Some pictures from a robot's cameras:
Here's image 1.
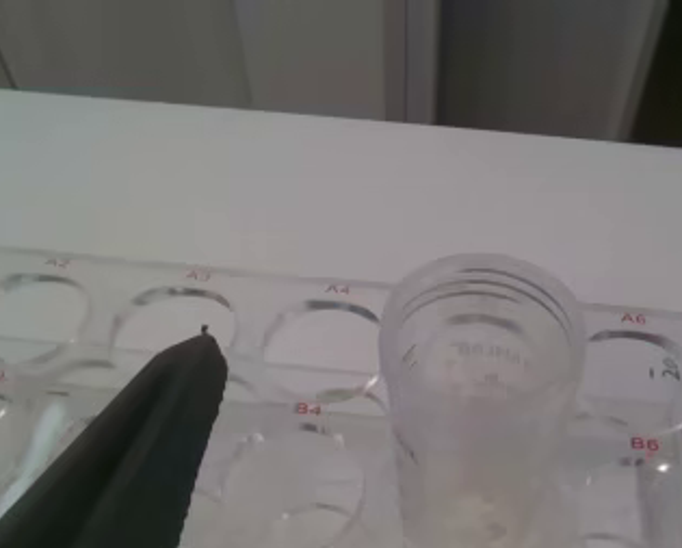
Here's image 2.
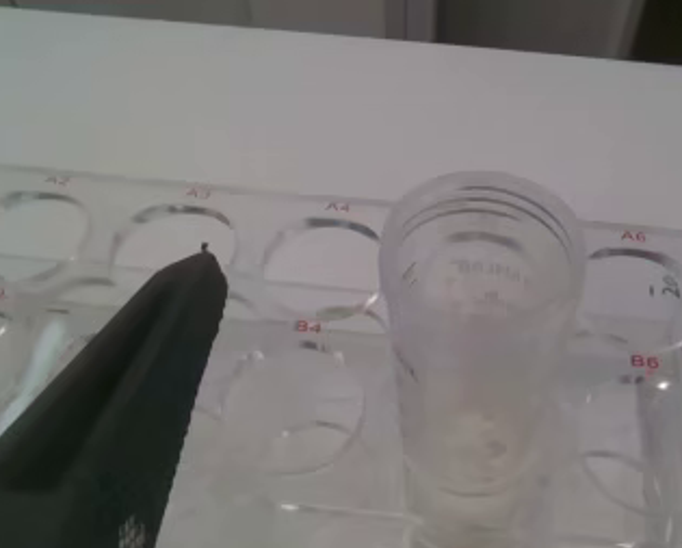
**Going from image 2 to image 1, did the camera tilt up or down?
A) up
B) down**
A

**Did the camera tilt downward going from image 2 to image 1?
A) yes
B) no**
B

